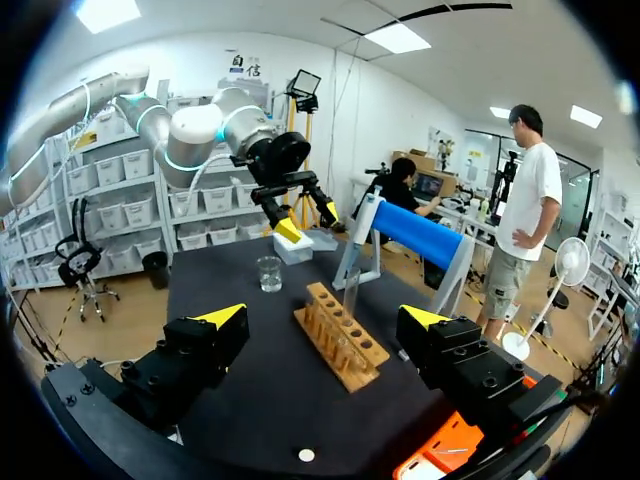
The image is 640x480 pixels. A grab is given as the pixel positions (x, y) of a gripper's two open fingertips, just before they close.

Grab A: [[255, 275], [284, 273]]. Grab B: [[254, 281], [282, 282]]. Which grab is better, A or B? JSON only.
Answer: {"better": "A", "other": "slips"}

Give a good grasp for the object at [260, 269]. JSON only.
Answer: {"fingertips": [[254, 273], [284, 271]]}

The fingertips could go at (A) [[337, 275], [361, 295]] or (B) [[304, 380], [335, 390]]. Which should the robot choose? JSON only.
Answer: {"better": "A", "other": "misses"}

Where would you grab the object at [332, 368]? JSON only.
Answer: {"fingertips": [[333, 287], [362, 277]]}

